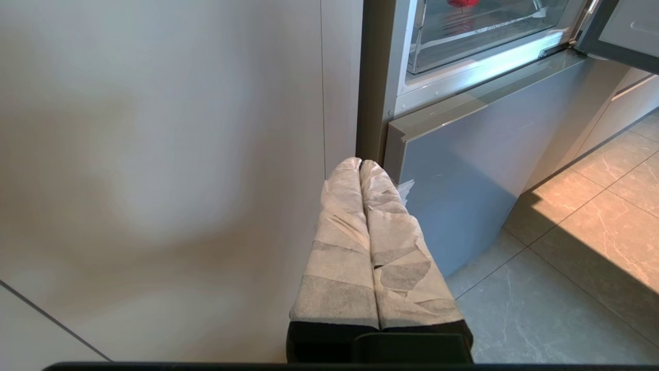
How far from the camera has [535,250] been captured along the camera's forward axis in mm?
1329

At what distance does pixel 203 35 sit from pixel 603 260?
1.591m

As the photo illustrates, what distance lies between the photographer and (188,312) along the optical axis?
642 millimetres

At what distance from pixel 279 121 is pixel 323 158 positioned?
128 millimetres

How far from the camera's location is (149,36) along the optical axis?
0.337 meters

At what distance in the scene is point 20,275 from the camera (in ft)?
1.352

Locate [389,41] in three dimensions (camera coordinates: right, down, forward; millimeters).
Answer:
(93, -213, 494)

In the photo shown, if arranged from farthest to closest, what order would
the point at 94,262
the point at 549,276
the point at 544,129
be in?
1. the point at 549,276
2. the point at 544,129
3. the point at 94,262

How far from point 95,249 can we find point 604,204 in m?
1.857

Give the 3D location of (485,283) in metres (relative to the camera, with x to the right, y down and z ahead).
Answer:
(0.588, 0.355, 1.238)

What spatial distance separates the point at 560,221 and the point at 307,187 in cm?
131.9

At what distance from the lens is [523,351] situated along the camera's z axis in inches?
42.48

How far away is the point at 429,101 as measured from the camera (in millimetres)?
627

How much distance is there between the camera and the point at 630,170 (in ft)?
5.319

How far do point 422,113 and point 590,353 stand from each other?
1061 millimetres

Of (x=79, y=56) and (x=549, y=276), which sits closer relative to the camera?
(x=79, y=56)

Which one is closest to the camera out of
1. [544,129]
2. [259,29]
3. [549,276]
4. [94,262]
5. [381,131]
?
[259,29]

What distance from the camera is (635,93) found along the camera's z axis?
4.651ft

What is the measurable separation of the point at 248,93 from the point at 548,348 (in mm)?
1229

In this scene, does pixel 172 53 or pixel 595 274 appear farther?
pixel 595 274

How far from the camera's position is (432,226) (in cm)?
83.4

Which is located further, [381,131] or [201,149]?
[381,131]

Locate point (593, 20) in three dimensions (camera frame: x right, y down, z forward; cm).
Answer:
(57.8, -35.8, 72.3)
